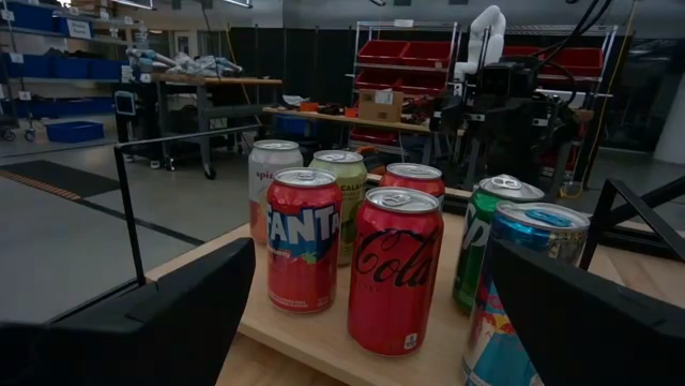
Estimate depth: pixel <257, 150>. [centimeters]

40.3 cm or so.

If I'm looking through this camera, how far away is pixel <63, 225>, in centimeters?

Pixel <63, 225> sits about 232.3 cm away.

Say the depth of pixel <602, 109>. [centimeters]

The depth is 346.6 cm.

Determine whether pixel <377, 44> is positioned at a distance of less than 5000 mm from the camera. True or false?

true

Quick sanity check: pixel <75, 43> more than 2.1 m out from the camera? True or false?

true

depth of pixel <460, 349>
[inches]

Roughly 11.3 in from the viewpoint.

